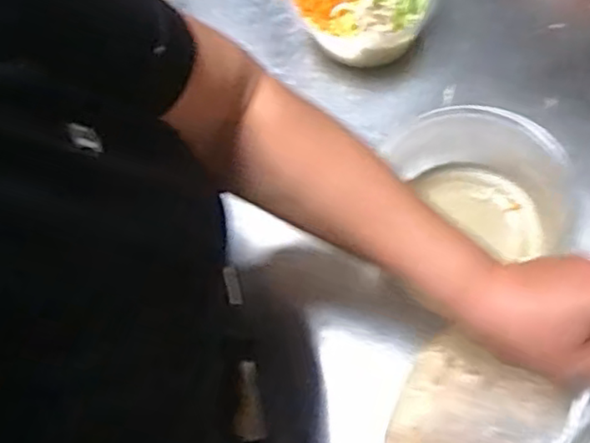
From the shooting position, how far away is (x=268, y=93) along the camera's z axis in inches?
15.98

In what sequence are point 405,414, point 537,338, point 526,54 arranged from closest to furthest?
point 537,338 → point 405,414 → point 526,54

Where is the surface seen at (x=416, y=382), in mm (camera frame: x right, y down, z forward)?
(97, 123, 520)

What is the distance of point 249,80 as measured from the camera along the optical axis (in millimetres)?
401

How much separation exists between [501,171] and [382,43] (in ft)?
0.585

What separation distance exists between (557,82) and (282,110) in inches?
15.91

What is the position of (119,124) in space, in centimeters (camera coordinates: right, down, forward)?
(-15.4, -9.1, 63.0)

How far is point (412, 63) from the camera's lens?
713 mm

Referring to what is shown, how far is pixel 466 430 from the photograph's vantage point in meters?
0.451

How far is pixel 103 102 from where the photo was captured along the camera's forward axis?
0.632 meters

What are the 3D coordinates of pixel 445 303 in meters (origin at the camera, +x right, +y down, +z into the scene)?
(0.093, 0.050, 0.399)

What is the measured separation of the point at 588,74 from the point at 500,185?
186 mm

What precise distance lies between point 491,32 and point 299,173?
418mm

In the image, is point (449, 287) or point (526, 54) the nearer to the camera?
point (449, 287)

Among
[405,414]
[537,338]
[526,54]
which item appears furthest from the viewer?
[526,54]

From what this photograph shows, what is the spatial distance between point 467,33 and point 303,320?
37.1 centimetres

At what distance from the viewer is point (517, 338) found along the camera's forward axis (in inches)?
15.08

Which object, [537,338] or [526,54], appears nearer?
[537,338]

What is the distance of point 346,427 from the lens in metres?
0.822

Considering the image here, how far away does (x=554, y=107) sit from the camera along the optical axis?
0.653m

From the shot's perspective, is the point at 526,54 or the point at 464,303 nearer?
the point at 464,303

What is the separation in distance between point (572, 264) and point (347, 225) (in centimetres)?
14.3

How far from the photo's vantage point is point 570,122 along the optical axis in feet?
2.112
